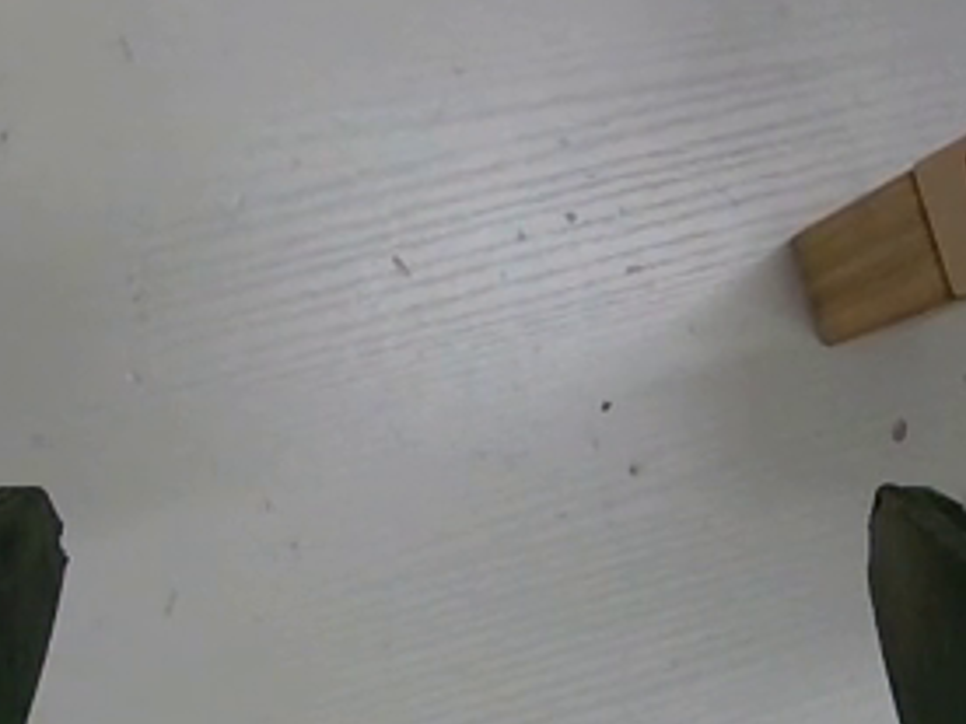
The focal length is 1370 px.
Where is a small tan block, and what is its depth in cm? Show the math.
Location: (873, 257)
Edges: (847, 205), (890, 324)
Span in the image = sqrt((890 - 847)**2 + (324 - 205)**2) = 127 px
True span ~ 2.9 cm
Depth = focal length * true span / span in the image = 1370 * 2.9 / 127 = 31.3 cm
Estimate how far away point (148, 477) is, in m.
0.302
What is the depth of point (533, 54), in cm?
33.8
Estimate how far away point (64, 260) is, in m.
0.305
